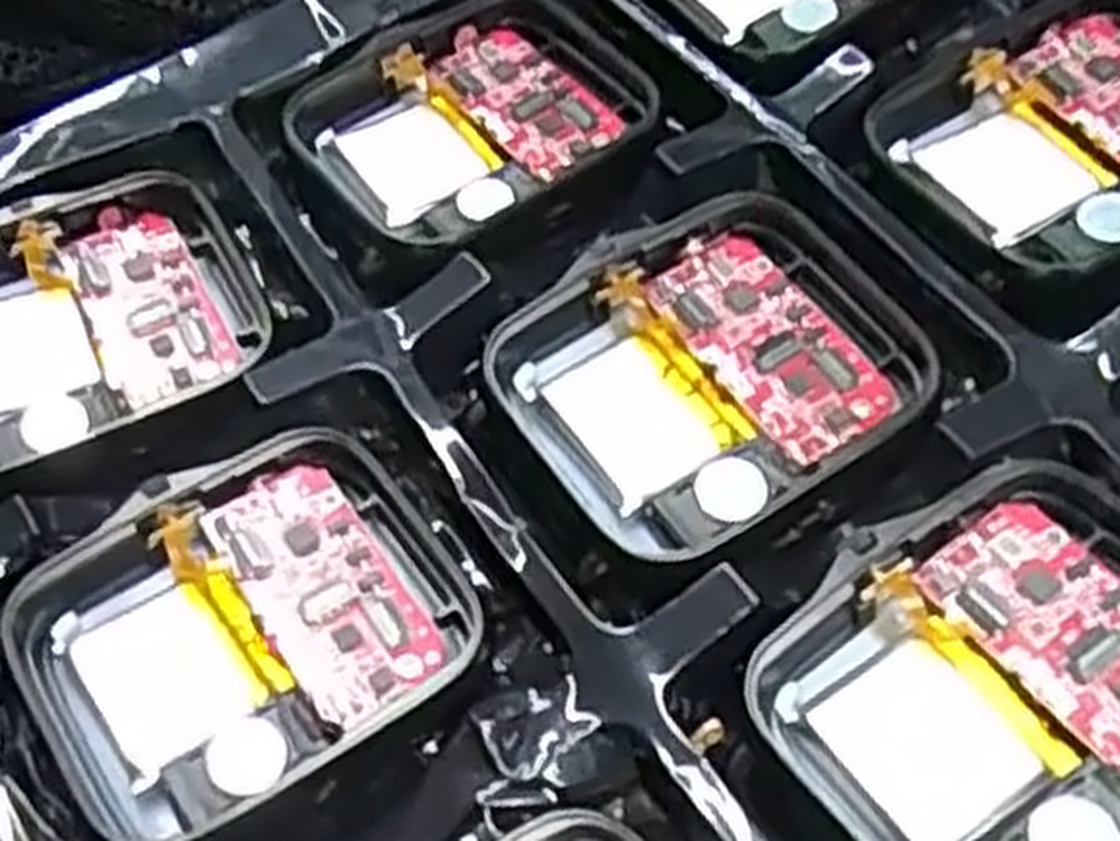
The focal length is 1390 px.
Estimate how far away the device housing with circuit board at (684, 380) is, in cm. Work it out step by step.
Endpoints: (560, 486), (856, 265)
True span ≈ 4.1 cm
Apparent span = √((856 − 560)² + (486 − 265)²) = 369 px
Distance from the camera = focal length × true span ÷ apparent span = 1390 × 4.1 ÷ 369 = 15.4 cm
